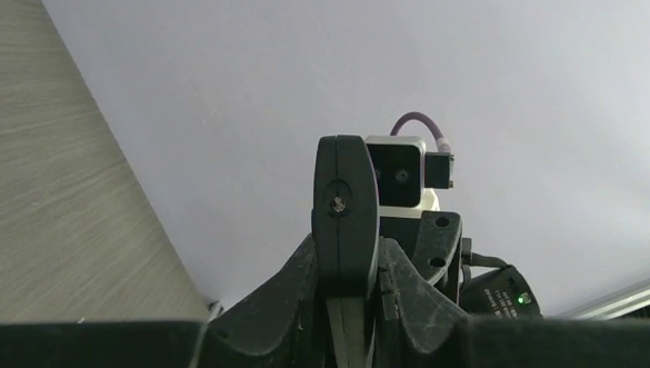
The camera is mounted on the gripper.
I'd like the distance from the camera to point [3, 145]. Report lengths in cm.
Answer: About 55.0 cm.
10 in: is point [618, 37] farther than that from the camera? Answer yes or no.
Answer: yes
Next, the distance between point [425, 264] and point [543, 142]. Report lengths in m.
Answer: Close to 0.660 m.
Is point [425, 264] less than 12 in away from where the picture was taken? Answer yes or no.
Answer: yes
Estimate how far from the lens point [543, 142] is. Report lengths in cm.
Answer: Roughly 80.4 cm from the viewpoint.
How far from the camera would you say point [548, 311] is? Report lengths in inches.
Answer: Looks like 34.5 in.
